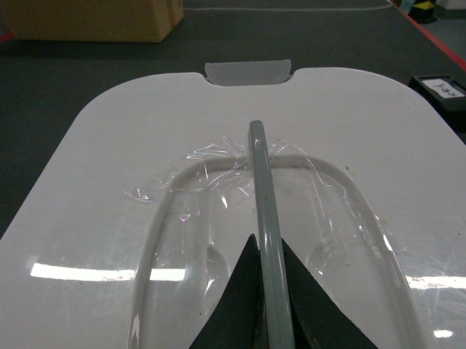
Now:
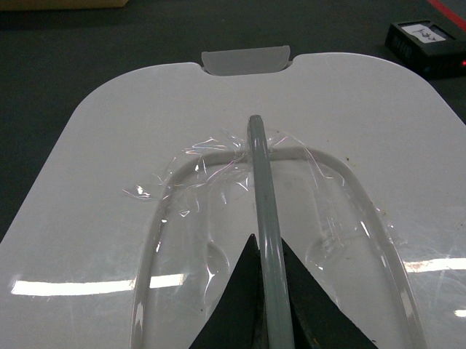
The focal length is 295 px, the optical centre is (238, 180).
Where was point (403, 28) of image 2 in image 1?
[423, 82]
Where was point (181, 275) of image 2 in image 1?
moved
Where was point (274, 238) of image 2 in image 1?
on the gripper
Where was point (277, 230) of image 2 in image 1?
on the gripper
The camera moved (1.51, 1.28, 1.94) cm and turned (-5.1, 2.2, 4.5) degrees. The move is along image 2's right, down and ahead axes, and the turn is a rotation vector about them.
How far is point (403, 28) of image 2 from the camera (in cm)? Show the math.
In image 1: (423, 82)
Lens distortion: small
With the camera's turn undone = (423, 82) rotated by (5.1, -2.2, -4.5) degrees = (405, 40)
Shift in y = 40 - 28 = 12 px
Pixels from centre = 40 - 180 = -140 px
Depth = (focal length * move down - pixels from centre * move ahead) / shift = (295 * 1.28 - (-140) * 1.94) / 12 = (377.6 - (-271.6)) / 12 = 649.2 / 12 = 54.1 cm
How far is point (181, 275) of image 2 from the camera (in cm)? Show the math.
In image 1: it moved, so can't triangulate
Estimated depth ≈ 11.5 cm
